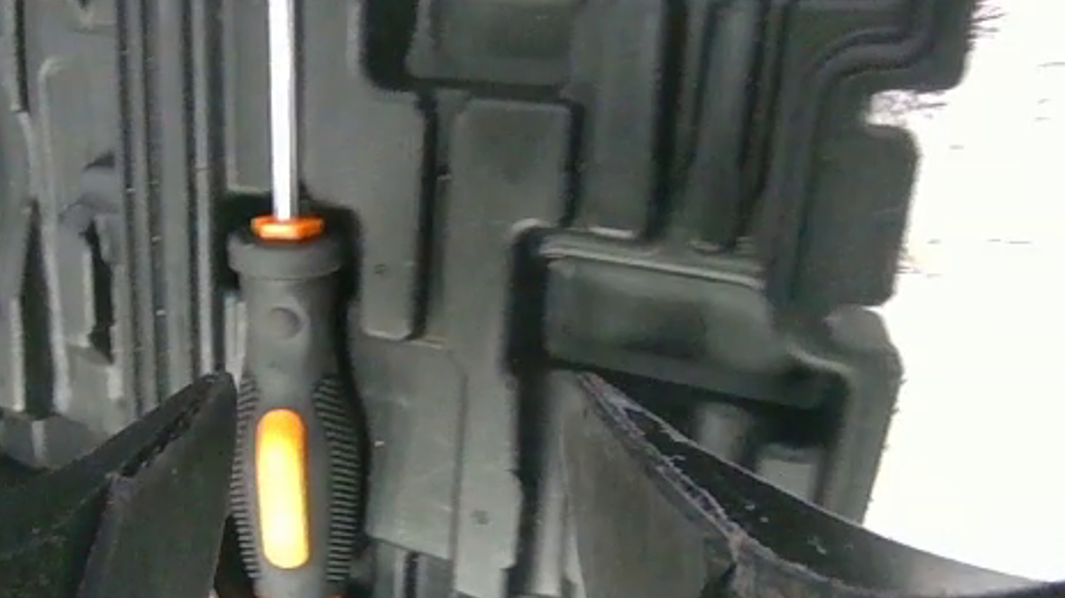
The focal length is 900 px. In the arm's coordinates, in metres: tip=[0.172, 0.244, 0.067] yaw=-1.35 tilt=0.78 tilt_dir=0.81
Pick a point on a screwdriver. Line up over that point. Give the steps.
Screwdriver: pixel (297, 481)
Going straight down, the gripper lands at: (485, 339)
Error right in the picture ≈ -0.041 m
Error up in the picture ≈ -0.036 m
Picture right, in the arm's axes = (cos(yaw), sin(yaw)) = (cos(-1.35), sin(-1.35)) = (0.219, -0.976)
Picture up, in the arm's axes = (-sin(yaw), cos(yaw)) = (0.976, 0.219)
Move = error right × picture right + error up × picture up = -0.041 × (0.219, -0.976) + (-0.036) × (0.976, 0.219) = (-0.044, 0.032) m
Target = tip + move = (0.172, 0.244) + (-0.044, 0.032) = (0.128, 0.276) m
Length of the move = √((-0.044)² + 0.032²) = 0.054 m
Lined up before moving (within 0.02 m)? 0.054 ≥ 0.02, so no
